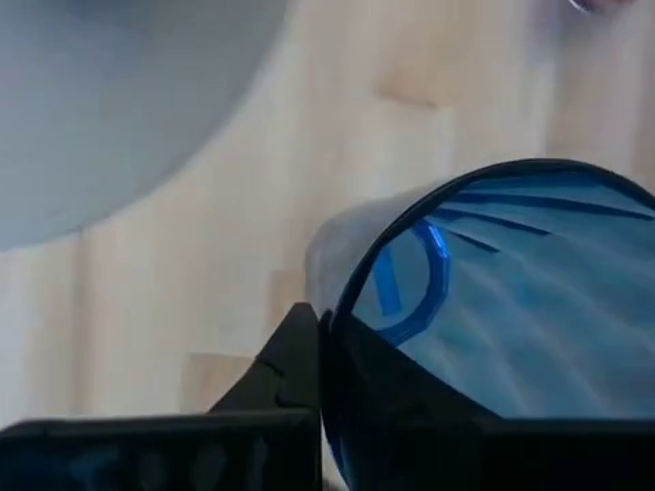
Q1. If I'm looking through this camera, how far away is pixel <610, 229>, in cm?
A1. Depth: 13.1 centimetres.

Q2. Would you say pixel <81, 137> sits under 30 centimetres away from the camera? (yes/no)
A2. Yes

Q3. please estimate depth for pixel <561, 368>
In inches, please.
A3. That's 5.3 inches.

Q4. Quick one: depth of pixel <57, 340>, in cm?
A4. Looks like 22.3 centimetres.

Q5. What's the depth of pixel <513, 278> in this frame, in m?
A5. Approximately 0.143 metres.

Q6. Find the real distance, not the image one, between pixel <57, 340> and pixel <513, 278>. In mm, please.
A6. Somewhere around 221 millimetres.

